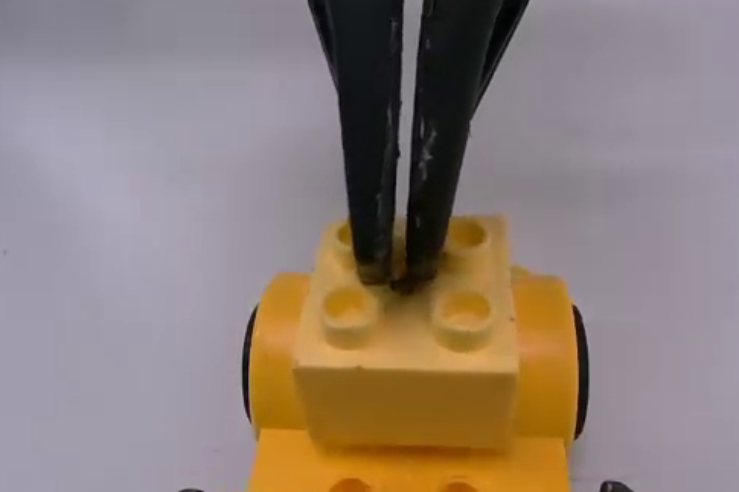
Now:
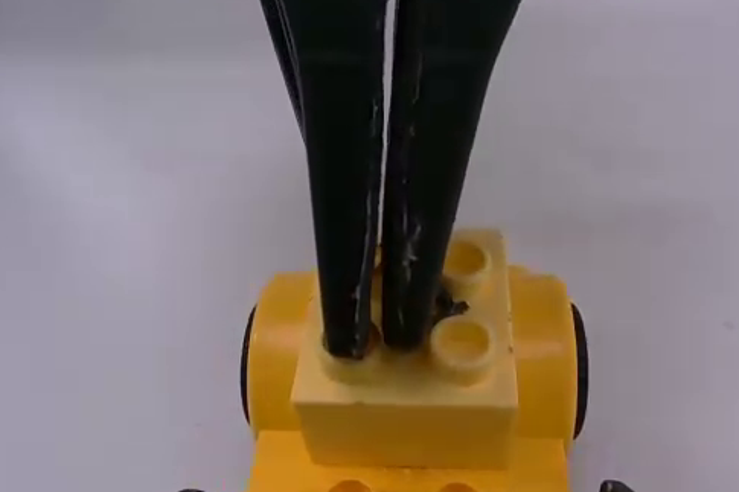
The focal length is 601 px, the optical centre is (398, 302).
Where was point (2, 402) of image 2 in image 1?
[7, 405]
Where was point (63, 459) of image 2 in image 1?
[65, 462]
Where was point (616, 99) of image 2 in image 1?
[624, 105]
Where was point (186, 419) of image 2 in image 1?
[187, 424]
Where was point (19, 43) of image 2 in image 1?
[32, 46]
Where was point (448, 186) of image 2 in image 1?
moved
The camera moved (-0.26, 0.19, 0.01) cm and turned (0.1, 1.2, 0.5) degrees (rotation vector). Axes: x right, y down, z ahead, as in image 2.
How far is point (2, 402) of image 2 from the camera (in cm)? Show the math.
Match in image 1: (7, 405)
Lens distortion: small
With the camera's turn undone = (7, 405) rotated by (-0.1, -1.2, -0.5) degrees = (-10, 411)
Disparity in x = -10 − 2 = -12 px
Pixels from centre = -10 − 398 = -408 px
Depth = (focal length × move right − pixels from centre × move ahead) ÷ disparity = (601 × (-0.26) − (-408) × 0.01) ÷ (-12) = (-156.26 − (-4.08)) ÷ (-12) = -152.18 ÷ (-12) = 12.7 cm
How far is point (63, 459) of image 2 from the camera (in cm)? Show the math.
Match in image 1: (65, 462)
Lens distortion: small
With the camera's turn undone = (65, 462) rotated by (-0.1, -1.2, -0.5) degrees = (50, 468)
Disparity in x = 50 − 63 = -13 px
Pixels from centre = 50 − 398 = -348 px
Depth = (focal length × move right − pixels from centre × move ahead) ÷ disparity = (601 × (-0.26) − (-348) × 0.01) ÷ (-13) = (-156.26 − (-3.48)) ÷ (-13) = -152.78 ÷ (-13) = 11.8 cm
